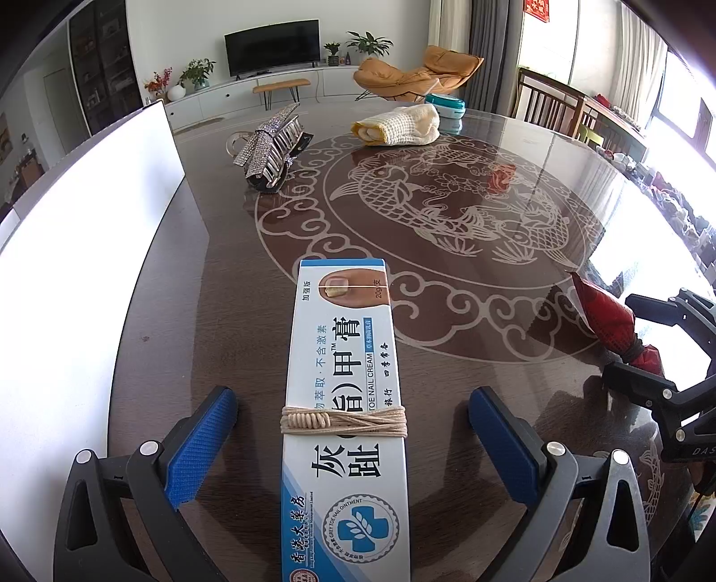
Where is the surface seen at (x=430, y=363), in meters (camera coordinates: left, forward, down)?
(-0.038, 0.125, 0.025)

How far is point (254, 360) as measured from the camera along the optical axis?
127mm

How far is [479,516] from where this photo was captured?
83 millimetres

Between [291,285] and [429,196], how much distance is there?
13.7 centimetres

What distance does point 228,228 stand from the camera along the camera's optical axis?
18.5 cm

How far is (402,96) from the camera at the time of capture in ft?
4.48

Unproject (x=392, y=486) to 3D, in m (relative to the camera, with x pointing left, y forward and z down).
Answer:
(-0.013, 0.074, 0.056)

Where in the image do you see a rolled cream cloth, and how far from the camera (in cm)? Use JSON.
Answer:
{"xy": [398, 125], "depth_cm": 23.9}

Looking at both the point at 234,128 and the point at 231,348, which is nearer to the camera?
the point at 231,348

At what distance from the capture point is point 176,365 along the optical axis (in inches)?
4.86

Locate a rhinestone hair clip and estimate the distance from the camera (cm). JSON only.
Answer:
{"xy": [269, 147], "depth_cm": 18.9}

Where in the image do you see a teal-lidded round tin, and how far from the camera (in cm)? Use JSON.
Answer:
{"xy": [446, 109], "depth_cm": 35.2}

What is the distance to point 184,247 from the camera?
0.18 metres

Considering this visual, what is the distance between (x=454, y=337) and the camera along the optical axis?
0.435 feet

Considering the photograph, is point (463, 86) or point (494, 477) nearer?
point (494, 477)

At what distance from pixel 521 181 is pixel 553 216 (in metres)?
0.06

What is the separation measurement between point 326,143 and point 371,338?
0.26 meters

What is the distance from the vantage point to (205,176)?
24.4 cm

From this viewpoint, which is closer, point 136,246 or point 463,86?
point 136,246

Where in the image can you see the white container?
(80, 250)

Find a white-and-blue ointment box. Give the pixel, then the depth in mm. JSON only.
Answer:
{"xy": [345, 403], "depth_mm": 91}

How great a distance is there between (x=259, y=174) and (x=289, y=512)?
213 millimetres
